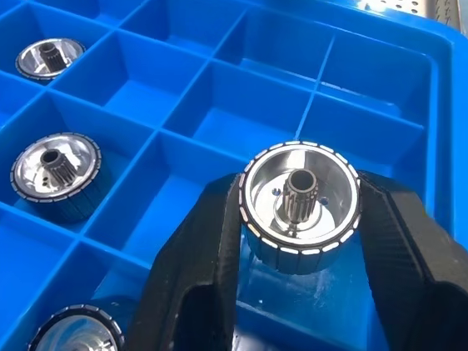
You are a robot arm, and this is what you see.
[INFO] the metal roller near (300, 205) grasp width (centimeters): 3.3
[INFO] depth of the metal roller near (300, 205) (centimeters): 8.9
